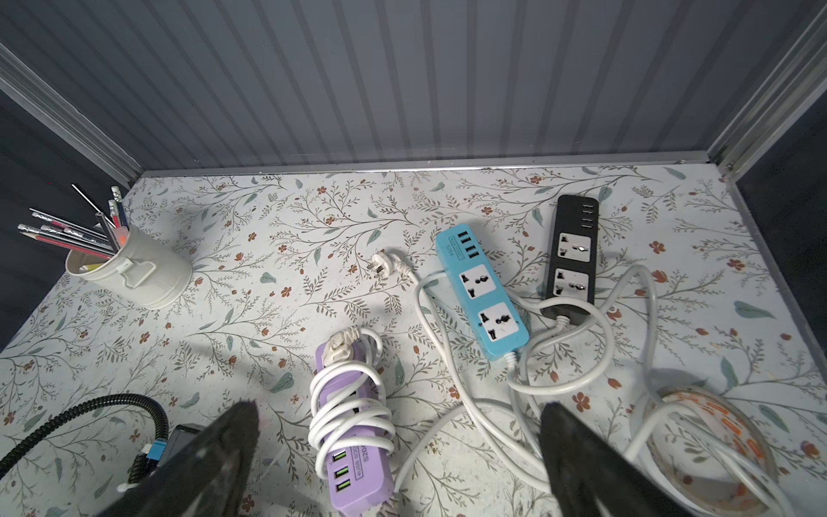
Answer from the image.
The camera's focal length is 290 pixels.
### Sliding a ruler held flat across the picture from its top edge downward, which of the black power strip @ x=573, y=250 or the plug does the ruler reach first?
the black power strip

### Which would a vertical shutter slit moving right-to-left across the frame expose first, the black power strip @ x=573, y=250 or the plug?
the black power strip

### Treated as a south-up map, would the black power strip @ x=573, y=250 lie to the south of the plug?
yes

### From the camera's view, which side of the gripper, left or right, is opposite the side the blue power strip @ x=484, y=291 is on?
left

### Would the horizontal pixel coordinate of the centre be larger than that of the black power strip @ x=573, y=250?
no

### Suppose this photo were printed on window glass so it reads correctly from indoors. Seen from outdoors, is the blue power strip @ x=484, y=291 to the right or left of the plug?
left

